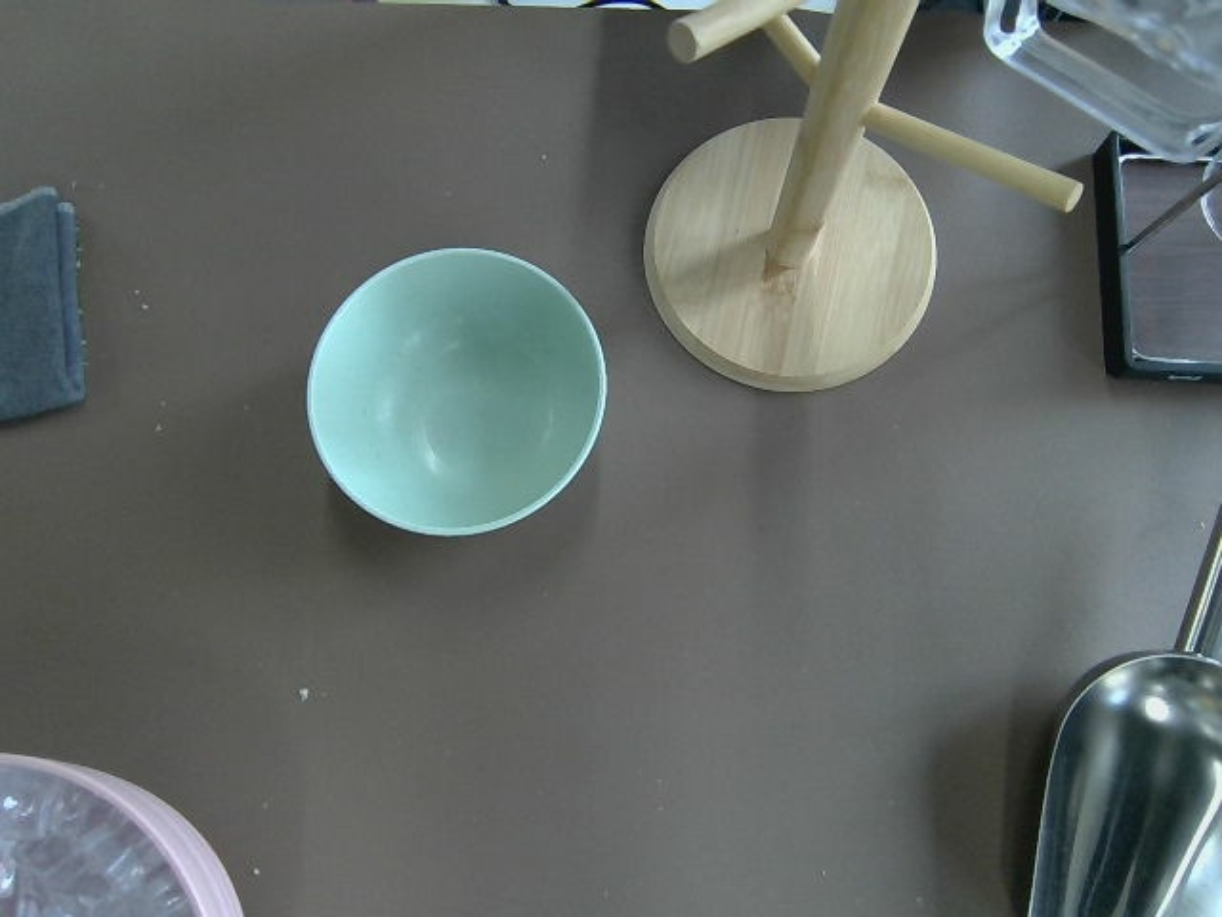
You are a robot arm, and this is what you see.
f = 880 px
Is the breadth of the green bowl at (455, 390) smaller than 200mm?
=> yes
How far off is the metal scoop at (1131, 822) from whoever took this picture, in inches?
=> That's 14.9in.
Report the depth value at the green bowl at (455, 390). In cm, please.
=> Roughly 44.4cm.
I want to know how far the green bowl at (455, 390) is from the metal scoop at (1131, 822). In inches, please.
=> That's roughly 14.3in.
